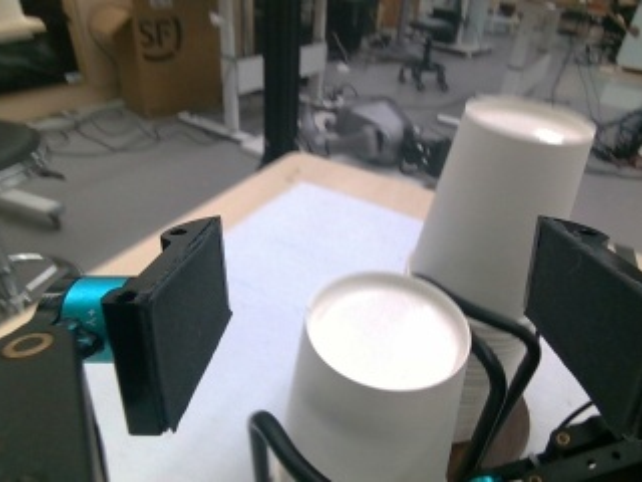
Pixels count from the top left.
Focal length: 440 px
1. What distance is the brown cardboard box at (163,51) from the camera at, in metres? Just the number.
2.24
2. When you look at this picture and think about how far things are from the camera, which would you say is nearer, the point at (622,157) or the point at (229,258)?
point at (229,258)
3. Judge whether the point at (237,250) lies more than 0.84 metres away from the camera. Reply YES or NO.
NO
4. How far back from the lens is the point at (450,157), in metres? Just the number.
0.20
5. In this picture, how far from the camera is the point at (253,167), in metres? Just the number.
1.96
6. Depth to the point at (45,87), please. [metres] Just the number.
2.23
